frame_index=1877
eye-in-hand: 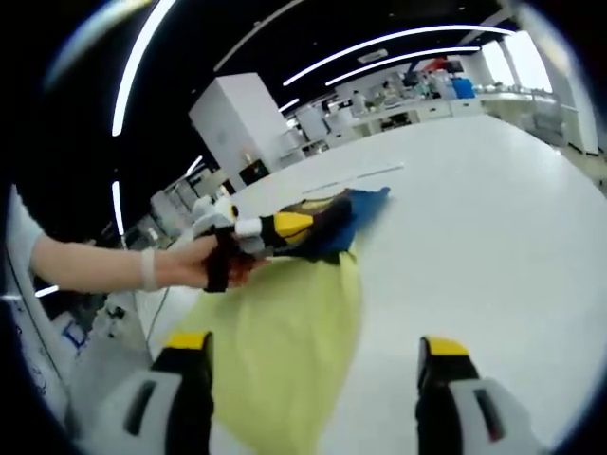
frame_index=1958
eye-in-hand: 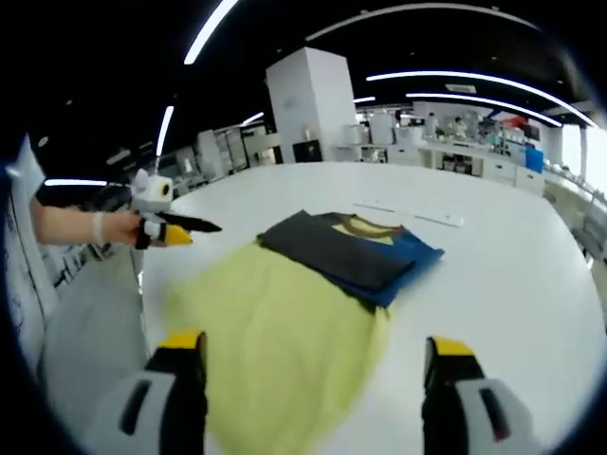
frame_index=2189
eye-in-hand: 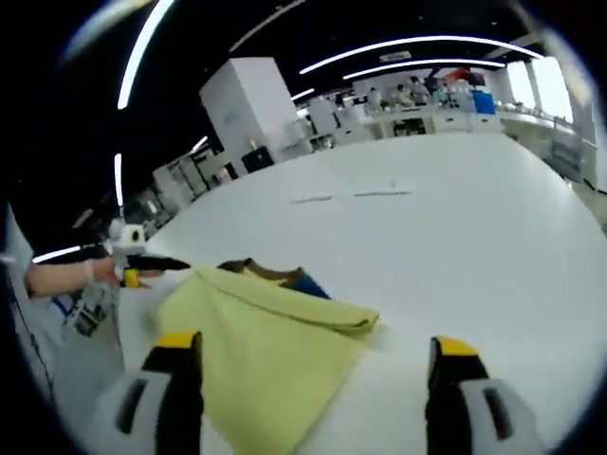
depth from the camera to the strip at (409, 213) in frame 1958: 0.445 meters
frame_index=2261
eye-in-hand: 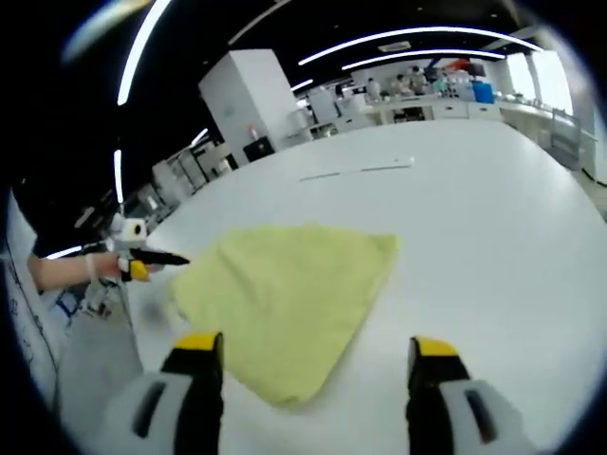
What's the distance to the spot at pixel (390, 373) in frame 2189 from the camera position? 0.126 meters
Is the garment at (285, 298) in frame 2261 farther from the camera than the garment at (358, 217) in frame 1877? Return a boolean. false
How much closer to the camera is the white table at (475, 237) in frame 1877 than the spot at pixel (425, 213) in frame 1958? 0.266 meters
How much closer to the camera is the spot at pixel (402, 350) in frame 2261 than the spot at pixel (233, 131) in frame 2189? 2.493 meters
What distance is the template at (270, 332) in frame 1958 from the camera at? 0.223 meters
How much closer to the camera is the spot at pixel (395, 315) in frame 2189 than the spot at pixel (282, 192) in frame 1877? 0.550 meters
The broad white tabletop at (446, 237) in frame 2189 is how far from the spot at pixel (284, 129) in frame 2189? 3.157 meters
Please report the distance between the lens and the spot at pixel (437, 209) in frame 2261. 0.233 meters
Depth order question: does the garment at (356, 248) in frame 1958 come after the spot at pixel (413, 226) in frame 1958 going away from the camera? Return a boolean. false
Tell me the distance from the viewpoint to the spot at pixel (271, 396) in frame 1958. 0.150 meters
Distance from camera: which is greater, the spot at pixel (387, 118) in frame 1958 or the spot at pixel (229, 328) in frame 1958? the spot at pixel (387, 118) in frame 1958
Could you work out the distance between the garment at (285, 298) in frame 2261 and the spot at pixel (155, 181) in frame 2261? 6.317 meters
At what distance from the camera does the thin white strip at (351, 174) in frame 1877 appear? 0.512 meters
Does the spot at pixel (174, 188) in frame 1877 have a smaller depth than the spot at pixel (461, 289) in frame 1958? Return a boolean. false
